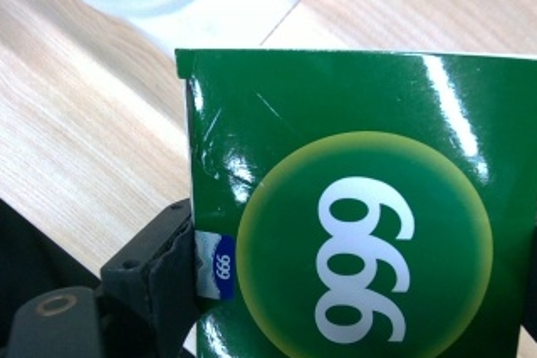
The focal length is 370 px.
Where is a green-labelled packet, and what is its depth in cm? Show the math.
Pixel: (366, 152)
Endpoints: (196, 220), (535, 222)
Size in the image = √((535 − 196)² + (222 − 220)²) = 339 px
True size ≈ 7.4 cm
Depth = focal length × true size ÷ size in the image = 370 × 7.4 ÷ 339 = 8.1 cm
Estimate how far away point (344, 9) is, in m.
0.21
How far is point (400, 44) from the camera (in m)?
0.21
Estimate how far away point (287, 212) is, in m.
0.08
